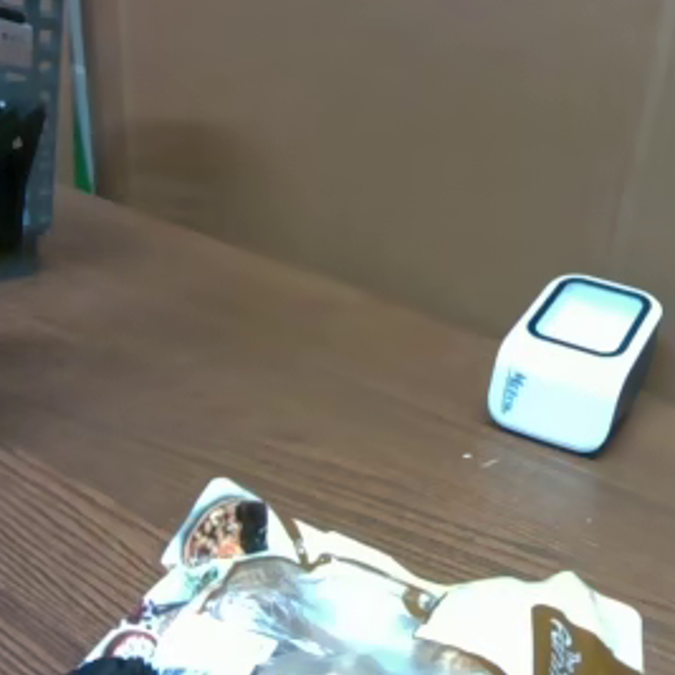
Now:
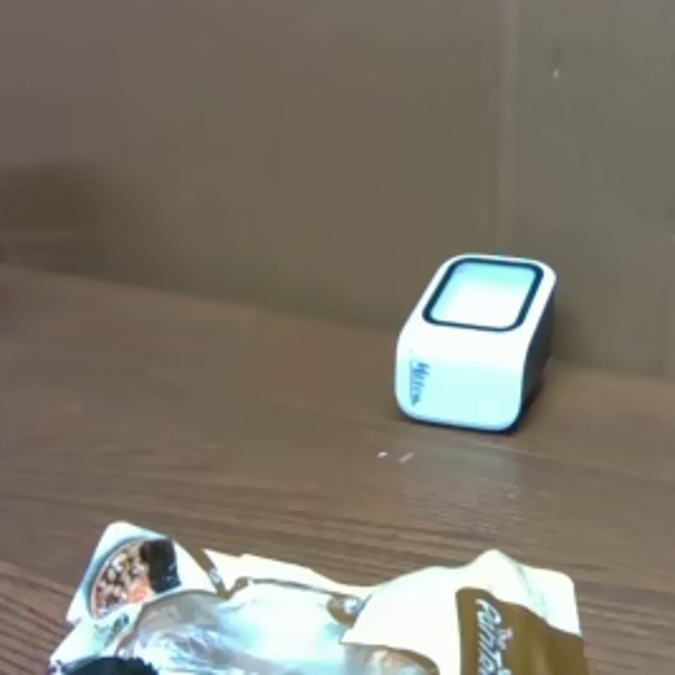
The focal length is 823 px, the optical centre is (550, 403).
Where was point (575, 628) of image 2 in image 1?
[638, 664]
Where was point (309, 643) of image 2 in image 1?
[382, 630]
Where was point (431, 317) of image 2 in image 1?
[535, 330]
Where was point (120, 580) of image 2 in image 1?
[214, 533]
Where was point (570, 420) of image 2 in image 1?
[653, 455]
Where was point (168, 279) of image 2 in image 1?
[281, 249]
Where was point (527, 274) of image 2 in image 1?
[634, 303]
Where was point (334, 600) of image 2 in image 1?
[410, 592]
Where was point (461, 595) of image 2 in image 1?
[537, 611]
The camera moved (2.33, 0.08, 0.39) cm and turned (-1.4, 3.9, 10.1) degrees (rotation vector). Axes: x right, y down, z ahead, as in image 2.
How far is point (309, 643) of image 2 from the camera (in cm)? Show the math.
Match in image 1: (382, 630)
Lens distortion: small
Without the rotation = (382, 630) rotated by (1.4, -3.9, -10.1) degrees = (366, 643)
Disparity in x = 366 - 309 = 57 px
Pixels from centre = 366 - 550 = -184 px
Depth = (focal length * move right - pixels from centre * move ahead) / disparity = (823 * 2.33 - (-184) * 0.39) / 57 = (1917.59 - (-71.76)) / 57 = 1989.35 / 57 = 34.9 cm
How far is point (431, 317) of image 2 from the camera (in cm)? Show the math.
Match in image 1: (535, 330)
Lens distortion: small
Without the rotation = (535, 330) rotated by (1.4, -3.9, -10.1) degrees = (465, 318)
Disparity in x = 465 - 431 = 34 px
Pixels from centre = 465 - 550 = -85 px
Depth = (focal length * move right - pixels from centre * move ahead) / disparity = (823 * 2.33 - (-85) * 0.39) / 34 = (1917.59 - (-33.15)) / 34 = 1950.74 / 34 = 57.4 cm
